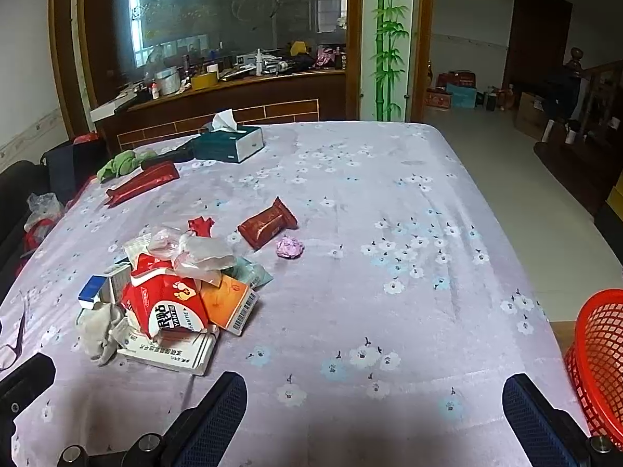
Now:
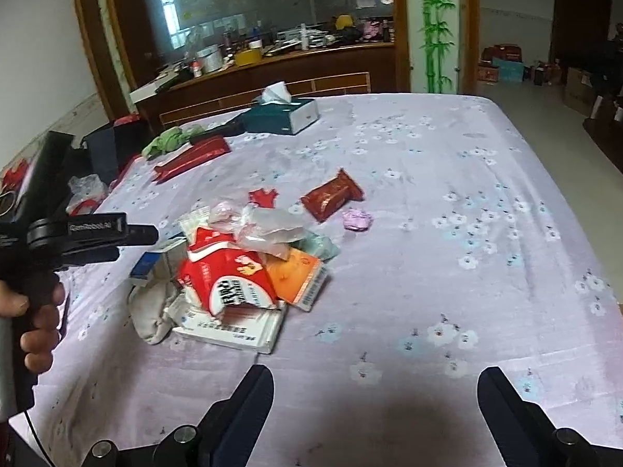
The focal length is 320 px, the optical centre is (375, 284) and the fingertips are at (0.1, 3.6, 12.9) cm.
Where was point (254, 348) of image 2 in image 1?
[189, 370]
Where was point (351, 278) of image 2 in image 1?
[281, 304]
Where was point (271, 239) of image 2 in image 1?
[204, 266]
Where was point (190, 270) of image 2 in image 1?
[132, 295]
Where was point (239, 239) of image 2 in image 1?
[175, 266]
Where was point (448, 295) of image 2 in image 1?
[373, 319]
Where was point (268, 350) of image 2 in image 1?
[202, 372]
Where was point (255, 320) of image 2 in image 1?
[190, 343]
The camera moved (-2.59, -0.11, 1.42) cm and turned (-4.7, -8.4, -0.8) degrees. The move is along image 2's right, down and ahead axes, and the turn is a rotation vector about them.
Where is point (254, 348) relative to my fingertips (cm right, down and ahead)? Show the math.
Same point in image 1: (189, 370)
Lens distortion: too large to triangulate
Depth ≈ 25.8 cm
Right of the camera ≈ -10.5 cm
Down from the camera ≈ 5.5 cm
Offset = (right, down, depth) - fingertips = (-10.5, 5.5, 25.8) - (0.1, 3.6, 12.9) = (-10.6, 1.9, 12.9) cm
Between the fingers? no
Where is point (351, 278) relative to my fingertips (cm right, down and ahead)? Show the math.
Same point in image 1: (281, 304)
Lens distortion: too large to triangulate
Depth ≈ 31.8 cm
Right of the camera = (x - centre x) * depth / focal length = (351 - 375) * 31.8 / 320 = -2.4 cm
Down from the camera = (y - centre y) * depth / focal length = (278 - 284) * 31.8 / 320 = -0.6 cm
Offset = (right, down, depth) - fingertips = (-2.4, -0.6, 31.8) - (0.1, 3.6, 12.9) = (-2.5, -4.2, 18.9) cm
Between the fingers? no
